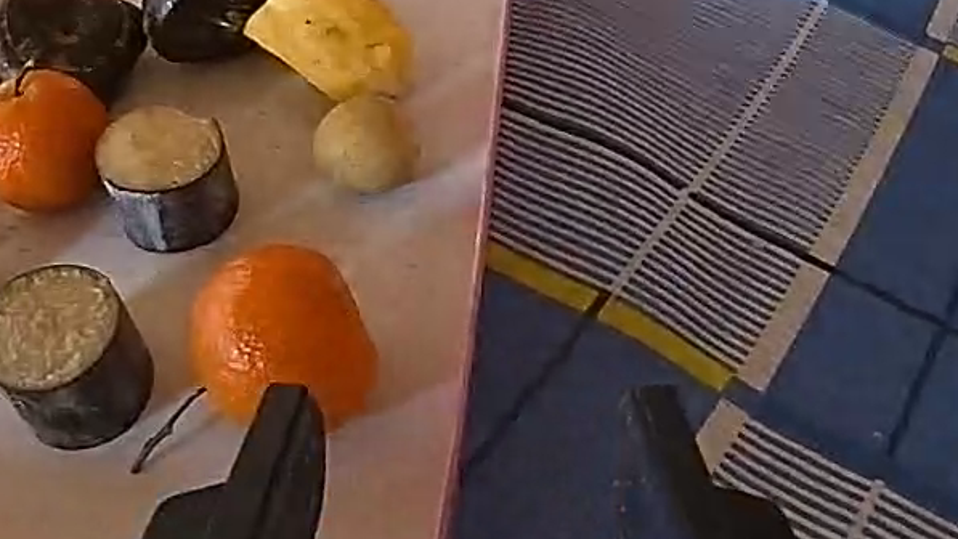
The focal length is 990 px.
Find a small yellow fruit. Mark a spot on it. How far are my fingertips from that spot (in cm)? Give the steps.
Where the fingertips would meet: at (476, 417), depth ≈ 12.9 cm
Small yellow fruit: at (368, 145), depth ≈ 24.4 cm
Ahead = object depth − fingertip depth = 24.4 − 12.9 = 11.5 cm
Right of the fingertips ≈ -2.6 cm
Down from the fingertips ≈ -3.7 cm
Total distance = √(ahead² + right² + down²) = √(11.5² + (-2.6)² + (-3.7)²) = 12.4 cm
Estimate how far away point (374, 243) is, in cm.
24.6
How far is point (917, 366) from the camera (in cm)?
21.8
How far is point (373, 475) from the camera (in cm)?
20.1
